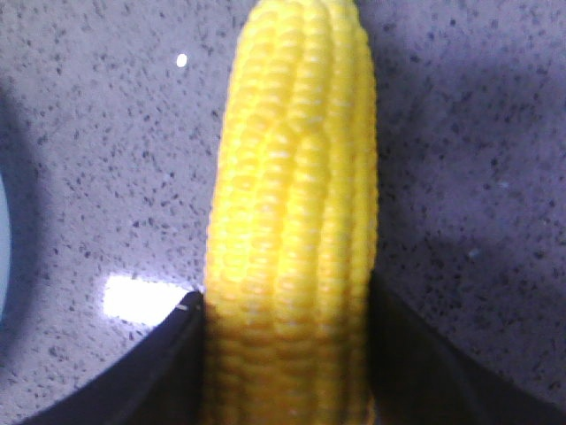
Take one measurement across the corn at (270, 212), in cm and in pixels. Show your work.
True size ≈ 4.3 cm
Edges: (211, 211), (376, 214)
Apparent size = √((376 - 211)² + (214 - 211)²) = 165 px
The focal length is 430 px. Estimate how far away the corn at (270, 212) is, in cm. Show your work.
Distance = focal length × true size / apparent size = 430 × 4.3 / 165 = 11.2 cm
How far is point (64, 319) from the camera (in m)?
0.167
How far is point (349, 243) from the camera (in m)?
0.105
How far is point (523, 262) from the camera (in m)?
0.146
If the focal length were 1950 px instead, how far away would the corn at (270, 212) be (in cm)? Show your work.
Distance = focal length × true size / apparent size = 1950 × 4.3 / 165 = 50.8 cm
